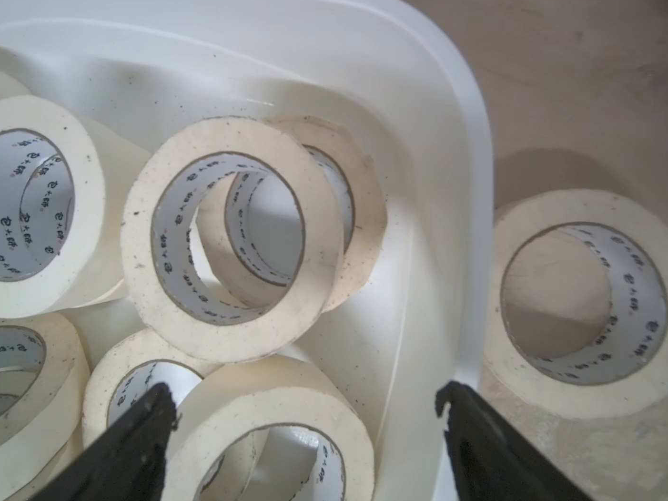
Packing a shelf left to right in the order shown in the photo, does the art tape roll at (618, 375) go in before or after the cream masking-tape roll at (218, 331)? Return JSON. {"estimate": "after"}
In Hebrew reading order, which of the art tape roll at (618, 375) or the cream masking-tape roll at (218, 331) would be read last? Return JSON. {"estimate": "the cream masking-tape roll"}
